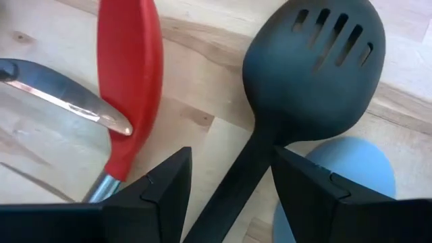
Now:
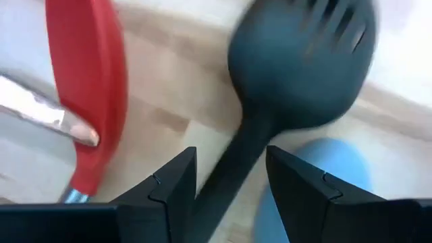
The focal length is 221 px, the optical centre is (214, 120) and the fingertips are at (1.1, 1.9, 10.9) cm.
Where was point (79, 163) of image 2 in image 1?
[113, 151]
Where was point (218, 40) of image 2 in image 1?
[242, 48]
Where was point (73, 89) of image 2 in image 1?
[114, 86]
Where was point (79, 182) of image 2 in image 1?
[112, 169]
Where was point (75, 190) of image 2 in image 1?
[108, 175]
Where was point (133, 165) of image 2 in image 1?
[161, 155]
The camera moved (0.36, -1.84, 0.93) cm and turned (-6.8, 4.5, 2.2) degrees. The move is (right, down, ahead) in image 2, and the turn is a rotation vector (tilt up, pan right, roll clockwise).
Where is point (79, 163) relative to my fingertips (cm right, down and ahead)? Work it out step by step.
In image 1: (113, 151)
Lens distortion: small
Without the rotation = (113, 151) rotated by (6.8, -4.5, -2.2) degrees = (93, 130)
Parallax in y = 130 - 163 = -33 px
Pixels from centre = 130 - 120 = 10 px
Depth = (focal length · move down - pixels from centre · move ahead) / parallax = (221 · (-1.84) - 10 · 0.93) / (-33) = (-406.64 - 9.3) / (-33) = -415.94 / (-33) = 12.6 cm
Right of the camera = (x - centre x) · depth / focal length = (79 - 214) · 12.6 / 221 = -7.7 cm
Down from the camera = (y - centre y) · depth / focal length = (163 - 120) · 12.6 / 221 = 2.5 cm
From the fingertips = (right, down, depth) - fingertips = (-7.7, 2.5, 12.6) - (1.1, 1.9, 10.9) = (-8.8, 0.6, 1.7) cm
If I closed now, would that point be between the fingertips? no
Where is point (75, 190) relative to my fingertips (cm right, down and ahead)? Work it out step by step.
In image 1: (108, 175)
Lens distortion: small
Without the rotation = (108, 175) rotated by (6.8, -4.5, -2.2) degrees = (90, 154)
Parallax in y = 154 - 190 = -36 px
Pixels from centre = 154 - 120 = 34 px
Depth = (focal length · move down - pixels from centre · move ahead) / parallax = (221 · (-1.84) - 34 · 0.93) / (-36) = (-406.64 - 31.62) / (-36) = -438.26 / (-36) = 12.2 cm
Right of the camera = (x - centre x) · depth / focal length = (75 - 214) · 12.2 / 221 = -7.7 cm
Down from the camera = (y - centre y) · depth / focal length = (190 - 120) · 12.2 / 221 = 3.9 cm
From the fingertips = (right, down, depth) - fingertips = (-7.7, 3.9, 12.2) - (1.1, 1.9, 10.9) = (-8.8, 2.0, 1.3) cm
If I closed now, would that point be between the fingertips? no
